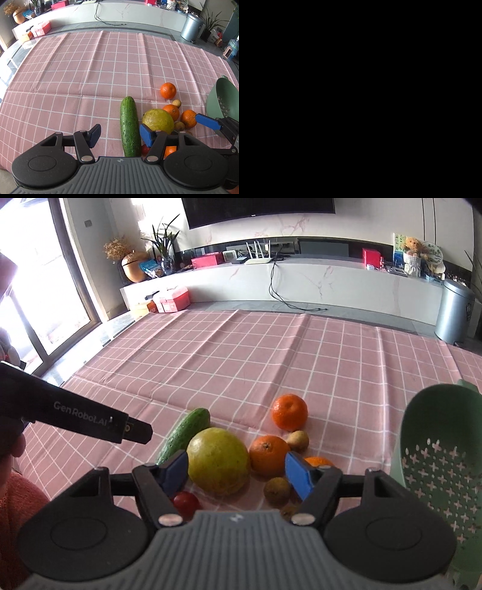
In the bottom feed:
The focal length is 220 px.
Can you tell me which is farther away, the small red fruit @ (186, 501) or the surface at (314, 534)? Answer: The small red fruit @ (186, 501).
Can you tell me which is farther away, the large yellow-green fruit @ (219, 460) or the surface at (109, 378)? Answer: The surface at (109, 378).
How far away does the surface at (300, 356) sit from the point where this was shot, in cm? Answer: ~36.7 centimeters.
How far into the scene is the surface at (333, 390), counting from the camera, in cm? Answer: ~29.9 centimeters.
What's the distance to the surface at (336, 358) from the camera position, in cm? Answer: ~34.8 centimeters.
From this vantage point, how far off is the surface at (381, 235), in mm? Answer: ~1035 millimeters.
